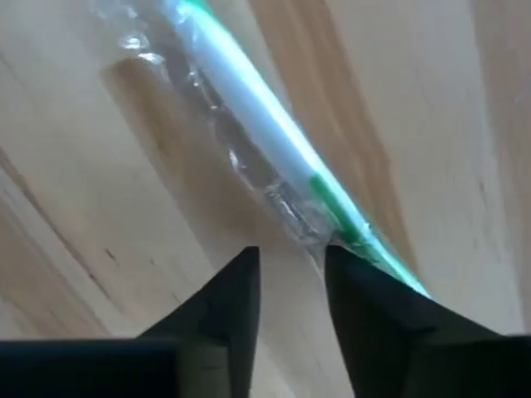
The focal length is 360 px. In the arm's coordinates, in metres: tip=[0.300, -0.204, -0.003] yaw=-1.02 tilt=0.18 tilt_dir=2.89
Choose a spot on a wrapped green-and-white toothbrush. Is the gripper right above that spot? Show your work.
Wrapped green-and-white toothbrush: at (267, 179)
Spot straight below the gripper: (299, 248)
Gap right in the picture ≈ -0.010 m
Gap up in the picture ≈ 0.025 m
Picture right, in the arm's axes = (cos(yaw), sin(yaw)) = (cos(-1.02), sin(-1.02)) = (0.523, -0.852)
Picture up, in the arm's axes = (-sin(yaw), cos(yaw)) = (0.852, 0.523)
Move = gap right × picture right + gap up × picture up = -0.010 × (0.523, -0.852) + 0.025 × (0.852, 0.523) = (0.016, 0.022) m
Goal = tip + move = (0.300, -0.204) + (0.016, 0.022) = (0.316, -0.182) m
Distance to move = √(0.016² + 0.022²) = 0.027 m
Lined up (within 0.02 m)? 0.027 ≥ 0.02, so no
